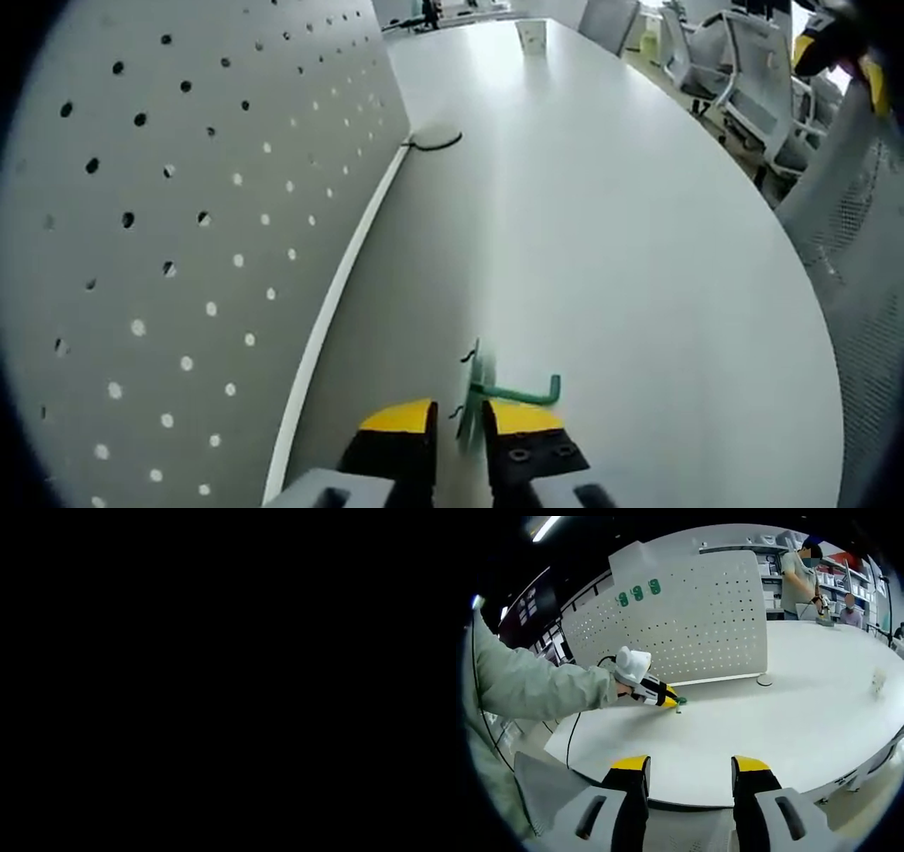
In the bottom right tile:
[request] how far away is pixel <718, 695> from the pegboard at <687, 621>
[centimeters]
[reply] about 21.6 centimeters
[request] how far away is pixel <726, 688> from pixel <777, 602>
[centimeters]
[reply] about 238.7 centimeters
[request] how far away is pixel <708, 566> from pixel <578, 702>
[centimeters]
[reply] about 42.4 centimeters
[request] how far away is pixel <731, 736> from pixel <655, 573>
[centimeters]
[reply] about 42.7 centimeters
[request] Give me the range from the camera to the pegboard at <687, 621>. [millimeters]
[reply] about 362 millimeters
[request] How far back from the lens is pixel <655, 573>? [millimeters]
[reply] about 289 millimeters
